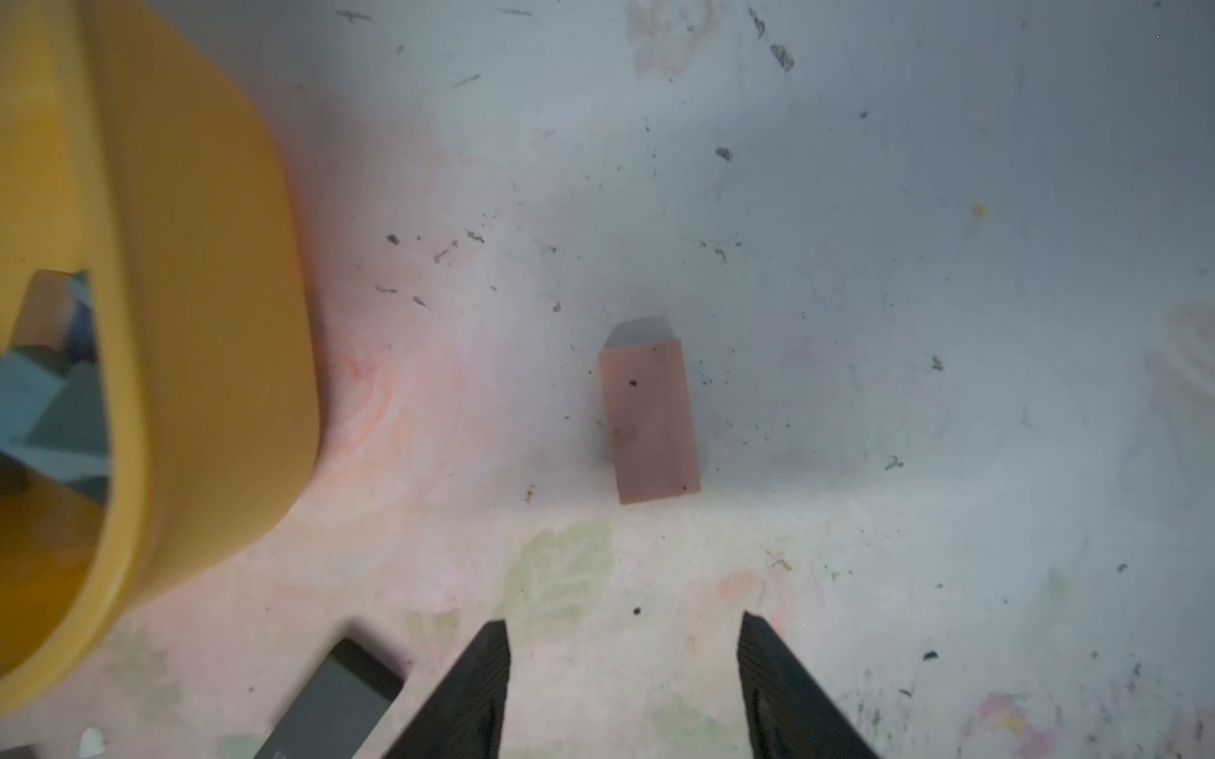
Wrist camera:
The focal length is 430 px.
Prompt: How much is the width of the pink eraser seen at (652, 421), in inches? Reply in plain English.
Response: A gripper closing on the pink eraser seen at (652, 421) needs an opening of about 1.0 inches.

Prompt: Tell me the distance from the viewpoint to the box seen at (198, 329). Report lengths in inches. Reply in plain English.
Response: The distance from the camera to the box seen at (198, 329) is 3.4 inches.

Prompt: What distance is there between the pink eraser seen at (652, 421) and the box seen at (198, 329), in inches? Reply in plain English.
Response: The segment joining the pink eraser seen at (652, 421) and the box seen at (198, 329) has a length of 4.2 inches.

